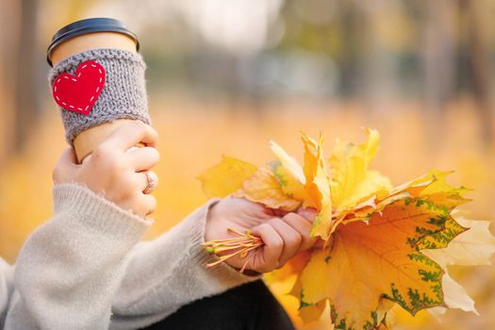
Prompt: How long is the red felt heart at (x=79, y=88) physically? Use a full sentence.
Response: The length of the red felt heart at (x=79, y=88) is about 5.7 cm.

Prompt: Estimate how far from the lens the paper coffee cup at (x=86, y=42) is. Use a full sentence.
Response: By my estimate, the paper coffee cup at (x=86, y=42) is 93.8 cm from the camera.

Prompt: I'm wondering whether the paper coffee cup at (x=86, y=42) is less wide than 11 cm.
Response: Yep

